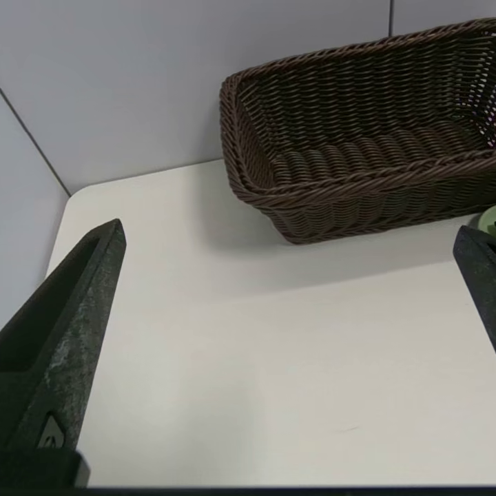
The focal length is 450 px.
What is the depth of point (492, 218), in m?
0.398
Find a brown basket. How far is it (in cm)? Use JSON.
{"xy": [397, 131], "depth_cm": 50.0}
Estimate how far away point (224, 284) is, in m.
0.420
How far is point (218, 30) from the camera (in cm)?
43.1
